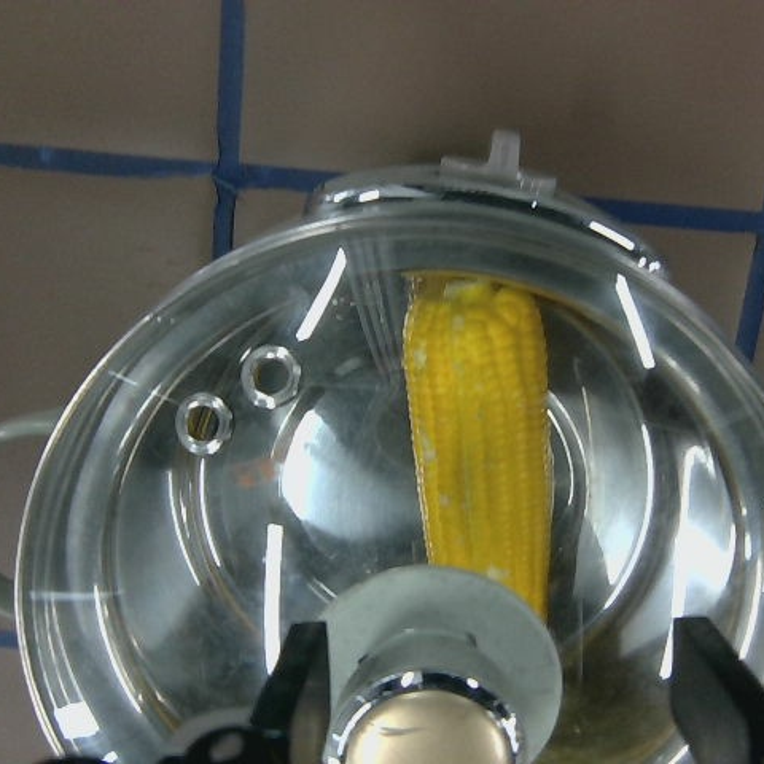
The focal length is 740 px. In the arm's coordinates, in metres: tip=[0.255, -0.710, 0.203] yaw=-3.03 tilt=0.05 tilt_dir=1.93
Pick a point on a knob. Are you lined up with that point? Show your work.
Knob: pixel (432, 710)
Going straight down, the gripper lands at: (488, 592)
Error right in the image: about -0.014 m
Error up in the image: about -0.017 m
Image right, in the arm's axes = (cos(yaw), sin(yaw)) = (cos(-3.03), sin(-3.03)) = (-0.994, -0.111)
Image up, in the arm's axes = (-sin(yaw), cos(yaw)) = (0.111, -0.994)
Move = error right * image right + error up * image up = -0.014 * (-0.994, -0.111) + (-0.017) * (0.111, -0.994) = (0.012, 0.018) m
Goal = tip + move = (0.255, -0.710) + (0.012, 0.018) = (0.267, -0.692) m
Length of the move = sqrt(0.012^2 + 0.018^2) = 0.022 m
Lined up (within 0.02 m)? 0.022 >= 0.02, so no
